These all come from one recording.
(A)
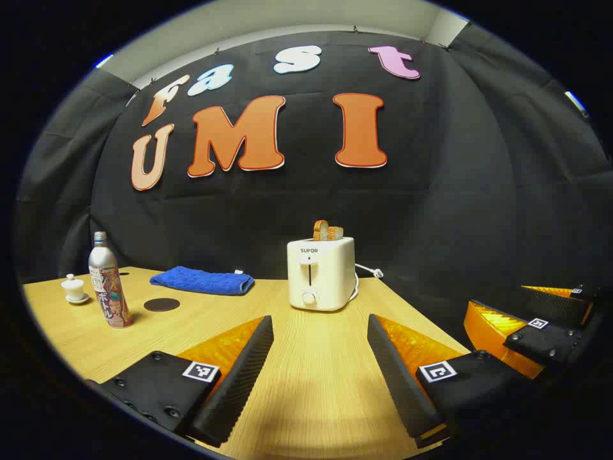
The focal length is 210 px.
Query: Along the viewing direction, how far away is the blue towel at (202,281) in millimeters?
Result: Around 539 millimetres.
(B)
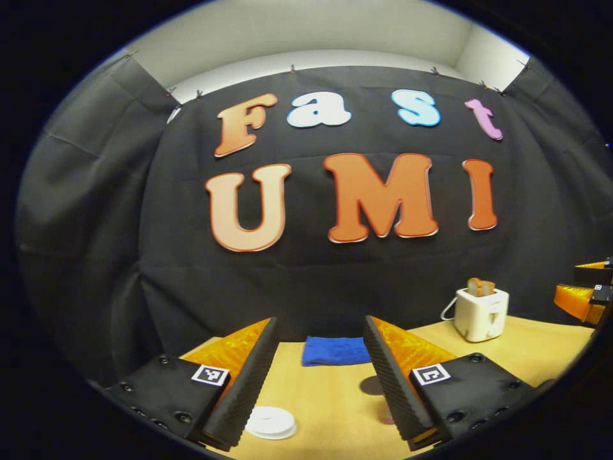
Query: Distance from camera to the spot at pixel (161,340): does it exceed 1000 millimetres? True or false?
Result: False.
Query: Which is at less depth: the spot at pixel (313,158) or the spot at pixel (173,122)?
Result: The spot at pixel (313,158).
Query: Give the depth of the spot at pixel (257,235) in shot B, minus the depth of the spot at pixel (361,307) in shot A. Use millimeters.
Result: 231 millimetres.
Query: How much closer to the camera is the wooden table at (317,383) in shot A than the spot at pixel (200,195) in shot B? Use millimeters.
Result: 519 millimetres.
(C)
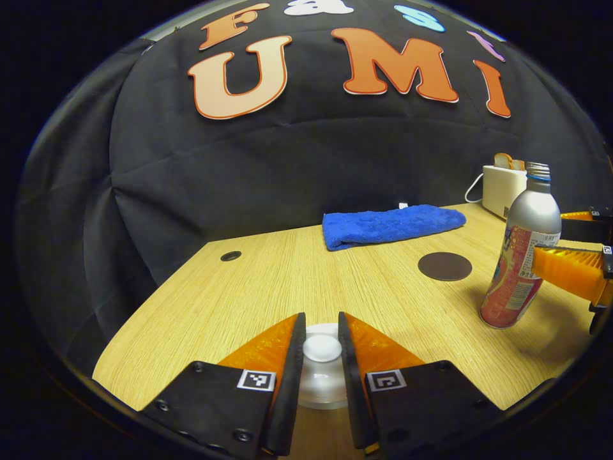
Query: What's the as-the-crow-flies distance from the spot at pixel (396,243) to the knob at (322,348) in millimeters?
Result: Around 342 millimetres.
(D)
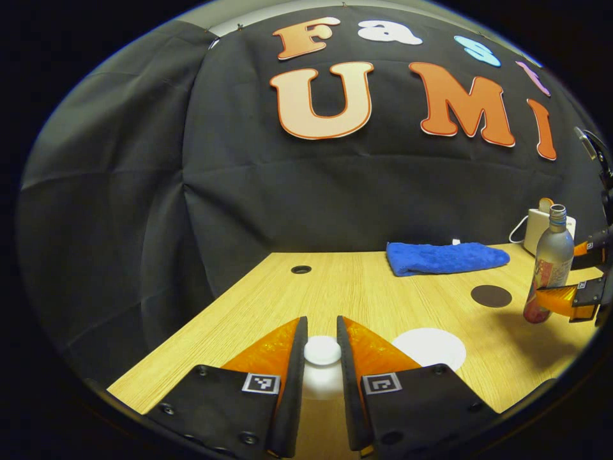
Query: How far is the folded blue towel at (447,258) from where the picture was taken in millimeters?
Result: Around 422 millimetres.
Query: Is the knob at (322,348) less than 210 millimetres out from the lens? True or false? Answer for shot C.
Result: True.
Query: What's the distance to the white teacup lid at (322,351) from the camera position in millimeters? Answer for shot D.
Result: Around 95 millimetres.
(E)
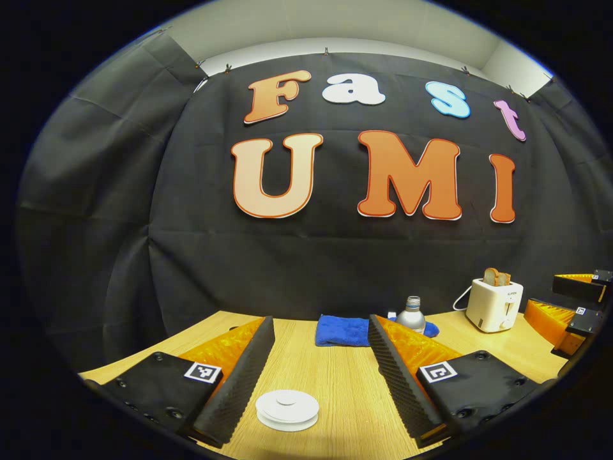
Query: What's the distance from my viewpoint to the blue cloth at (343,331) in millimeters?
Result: Around 481 millimetres.
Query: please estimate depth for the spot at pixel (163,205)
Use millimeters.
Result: Around 644 millimetres.
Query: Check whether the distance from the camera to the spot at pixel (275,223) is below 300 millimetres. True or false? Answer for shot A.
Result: False.
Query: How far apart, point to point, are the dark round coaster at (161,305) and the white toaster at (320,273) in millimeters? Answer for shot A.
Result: Around 399 millimetres.
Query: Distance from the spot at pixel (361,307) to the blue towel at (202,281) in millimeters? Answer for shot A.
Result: Around 454 millimetres.
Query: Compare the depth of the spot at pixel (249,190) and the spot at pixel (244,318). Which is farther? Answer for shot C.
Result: The spot at pixel (249,190).
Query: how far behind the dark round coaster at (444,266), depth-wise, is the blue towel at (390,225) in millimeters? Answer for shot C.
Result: Around 155 millimetres.
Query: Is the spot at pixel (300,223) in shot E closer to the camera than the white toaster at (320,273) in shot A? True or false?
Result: False.
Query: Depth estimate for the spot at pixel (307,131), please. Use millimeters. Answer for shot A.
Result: Around 574 millimetres.
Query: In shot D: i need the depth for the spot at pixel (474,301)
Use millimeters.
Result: Around 261 millimetres.
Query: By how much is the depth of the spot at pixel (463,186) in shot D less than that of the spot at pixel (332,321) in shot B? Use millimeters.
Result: 128 millimetres.
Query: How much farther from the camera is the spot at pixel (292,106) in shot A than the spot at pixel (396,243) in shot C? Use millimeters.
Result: 169 millimetres.
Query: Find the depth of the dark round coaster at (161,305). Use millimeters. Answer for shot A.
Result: Around 376 millimetres.
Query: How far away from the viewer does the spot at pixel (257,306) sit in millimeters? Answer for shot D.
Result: Around 358 millimetres.
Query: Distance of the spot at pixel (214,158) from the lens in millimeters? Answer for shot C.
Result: Around 496 millimetres.
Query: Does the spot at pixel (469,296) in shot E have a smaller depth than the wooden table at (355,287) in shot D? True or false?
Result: False.
